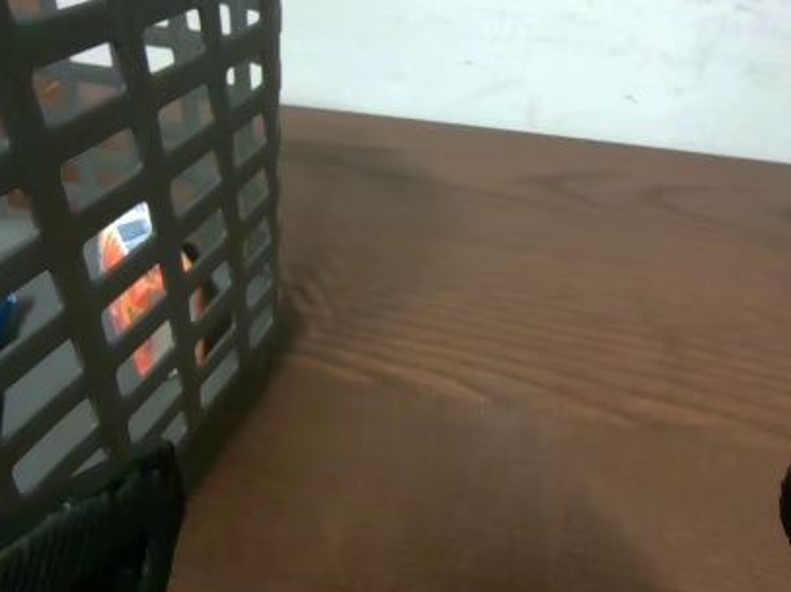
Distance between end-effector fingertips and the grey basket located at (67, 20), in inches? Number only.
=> 5.3
